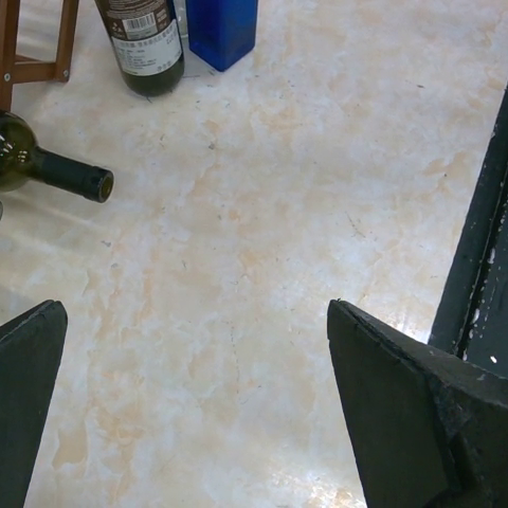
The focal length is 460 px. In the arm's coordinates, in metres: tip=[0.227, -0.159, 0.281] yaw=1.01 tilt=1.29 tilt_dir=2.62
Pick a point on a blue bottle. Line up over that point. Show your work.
Blue bottle: at (221, 20)
Where the gripper would land: (235, 403)
Gap right in the picture ≈ 0.002 m
Gap up in the picture ≈ 0.376 m
Picture right, in the arm's axes = (cos(yaw), sin(yaw)) = (cos(1.01), sin(1.01)) = (0.532, 0.847)
Picture up, in the arm's axes = (-sin(yaw), cos(yaw)) = (-0.847, 0.532)
Move = gap right · picture right + gap up · picture up = 0.002 · (0.532, 0.847) + 0.376 · (-0.847, 0.532) = (-0.317, 0.202) m
Target = tip + move = (0.227, -0.159) + (-0.317, 0.202) = (-0.090, 0.043) m
Length of the move = √((-0.317)² + 0.202²) = 0.376 m
Lined up before the move (within 0.02 m)? 0.376 ≥ 0.02, so no
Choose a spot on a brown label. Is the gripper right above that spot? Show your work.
Brown label: at (125, 25)
Where the gripper would land: (235, 403)
Gap right in the picture ≈ -0.086 m
Gap up in the picture ≈ 0.327 m
Picture right, in the arm's axes = (cos(yaw), sin(yaw)) = (cos(1.01), sin(1.01)) = (0.532, 0.847)
Picture up, in the arm's axes = (-sin(yaw), cos(yaw)) = (-0.847, 0.532)
Move = gap right · picture right + gap up · picture up = -0.086 · (0.532, 0.847) + 0.327 · (-0.847, 0.532) = (-0.323, 0.101) m
Target = tip + move = (0.227, -0.159) + (-0.323, 0.101) = (-0.096, -0.058) m
Length of the move = √((-0.323)² + 0.101²) = 0.338 m
Lined up (within 0.02 m)? 0.338 ≥ 0.02, so no
